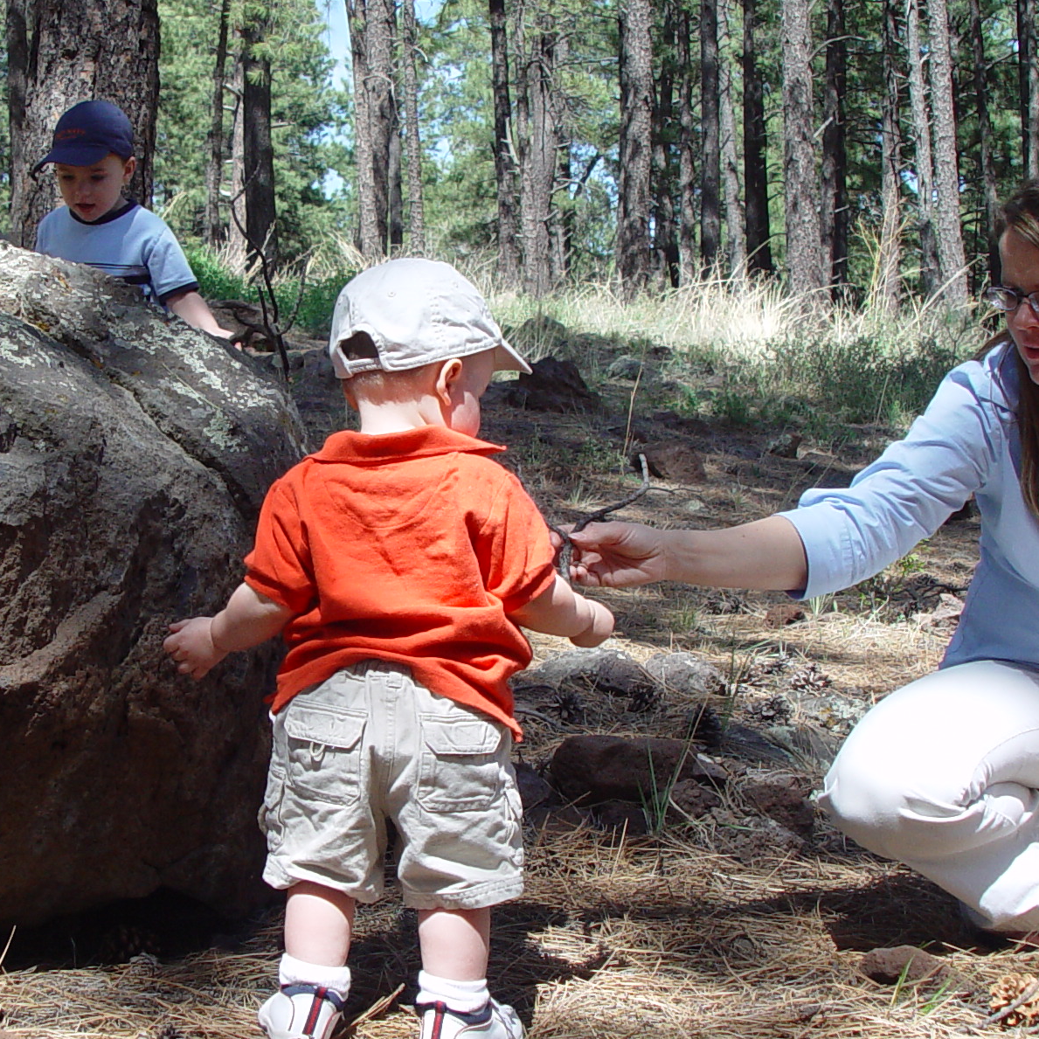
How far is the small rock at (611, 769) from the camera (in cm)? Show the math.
Edges: (548, 769), (690, 769)
Physical size ≈ 34.5 cm
Size in the image = 690 - 548 = 142 px
Focal length ≈ 1490 px
Distance from the camera = focal length × physical size / size in the image = 1490 × 34.5 / 142 = 362.0 cm
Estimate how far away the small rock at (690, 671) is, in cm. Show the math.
Edges: (647, 660), (727, 687)
Physical size ≈ 26.0 cm
Size in the image = √((727 - 647)² + (687 - 660)²) = 84 px
Distance from the camera = focal length × physical size / size in the image = 1490 × 26.0 / 84 = 461.2 cm
